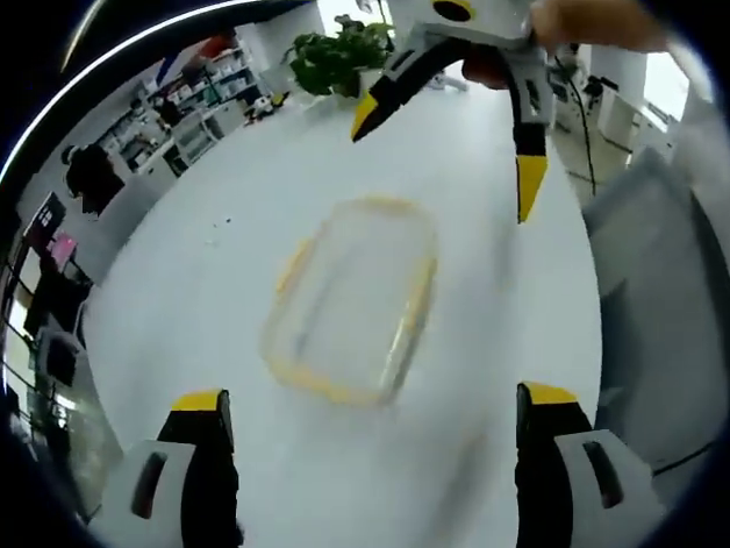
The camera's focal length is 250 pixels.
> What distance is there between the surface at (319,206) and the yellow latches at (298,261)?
Looks like 4.1 inches.
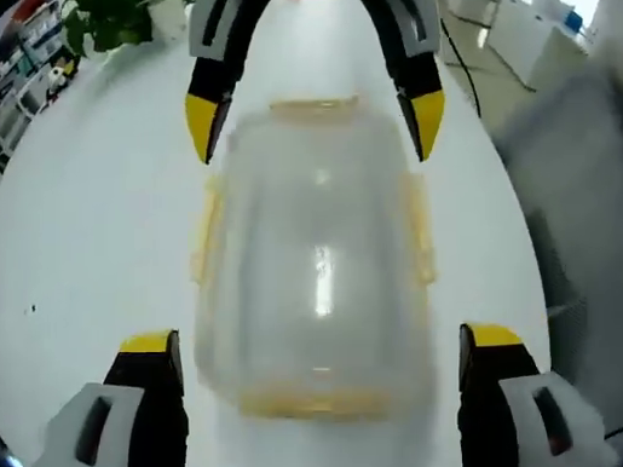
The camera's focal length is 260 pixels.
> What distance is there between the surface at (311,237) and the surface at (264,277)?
Looks like 1.9 inches.
